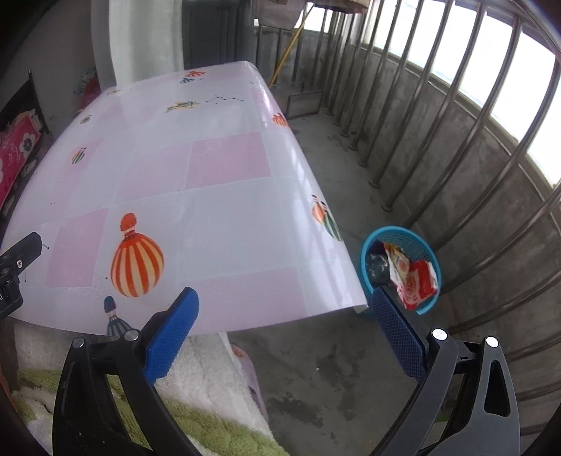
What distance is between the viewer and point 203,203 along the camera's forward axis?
0.633ft

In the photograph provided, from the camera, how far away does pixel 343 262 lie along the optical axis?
17.8 cm

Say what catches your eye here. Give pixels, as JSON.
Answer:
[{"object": "steel railing", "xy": [472, 134]}, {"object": "blue mesh trash basket", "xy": [417, 241]}]

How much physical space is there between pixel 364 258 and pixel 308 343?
0.272 metres

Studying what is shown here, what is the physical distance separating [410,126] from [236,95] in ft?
2.254

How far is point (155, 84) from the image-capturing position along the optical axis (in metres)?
0.421

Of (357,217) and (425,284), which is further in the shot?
(357,217)

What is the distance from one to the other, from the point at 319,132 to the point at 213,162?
1.059 meters

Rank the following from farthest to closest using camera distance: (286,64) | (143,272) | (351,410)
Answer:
1. (286,64)
2. (351,410)
3. (143,272)

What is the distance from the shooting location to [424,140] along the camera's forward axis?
0.607m

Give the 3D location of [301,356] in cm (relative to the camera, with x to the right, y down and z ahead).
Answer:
(4.7, 32.7, 50.0)

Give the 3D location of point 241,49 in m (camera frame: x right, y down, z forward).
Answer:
(-0.203, -0.884, 0.744)

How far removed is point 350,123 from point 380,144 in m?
0.301

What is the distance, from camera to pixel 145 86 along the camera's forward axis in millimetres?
423

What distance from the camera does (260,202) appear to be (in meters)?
0.198

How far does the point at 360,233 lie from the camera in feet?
2.497

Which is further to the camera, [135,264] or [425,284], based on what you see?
[425,284]

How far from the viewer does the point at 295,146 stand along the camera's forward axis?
0.861 feet
